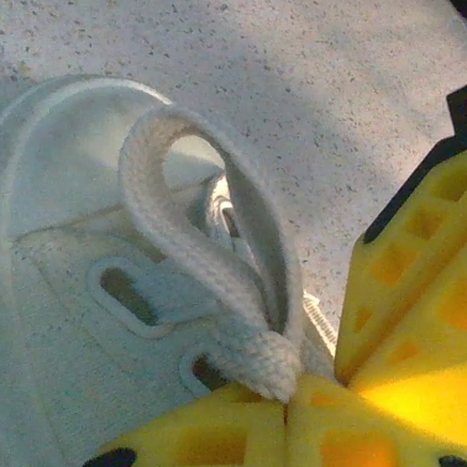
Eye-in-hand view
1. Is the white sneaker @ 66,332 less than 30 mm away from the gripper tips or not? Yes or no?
no
